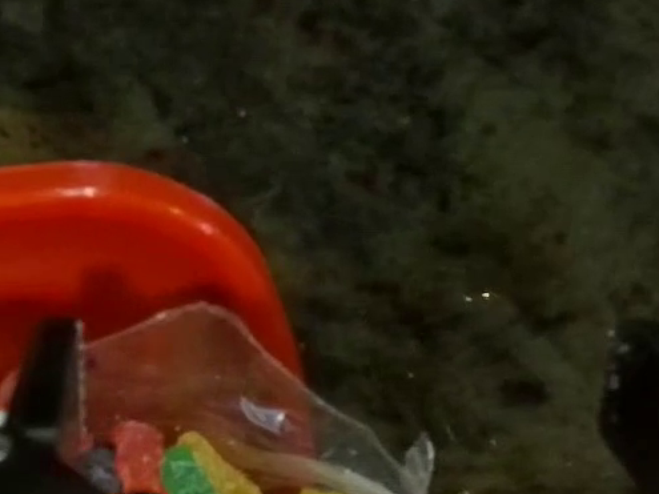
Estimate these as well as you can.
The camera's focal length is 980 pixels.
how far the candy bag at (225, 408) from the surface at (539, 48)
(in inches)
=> 3.6 inches.
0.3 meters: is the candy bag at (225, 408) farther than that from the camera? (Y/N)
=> N.
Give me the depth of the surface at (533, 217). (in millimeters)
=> 215 millimeters.
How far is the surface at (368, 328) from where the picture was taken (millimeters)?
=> 223 millimeters.
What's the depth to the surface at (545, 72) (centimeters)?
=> 19.6 centimeters.
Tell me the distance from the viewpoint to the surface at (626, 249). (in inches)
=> 8.9 inches.
